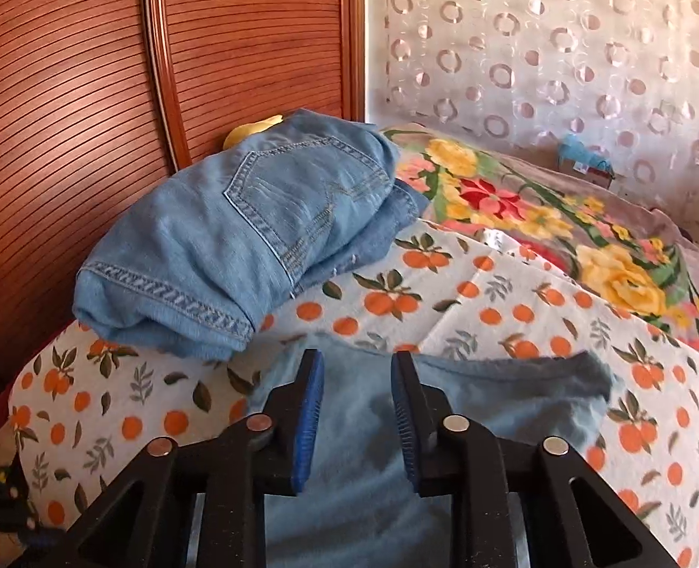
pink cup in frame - no
the point at (108, 442) vs the point at (321, 267) farther - the point at (321, 267)
the point at (446, 408) distance from viewpoint - 3.3 in
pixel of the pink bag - not in the image
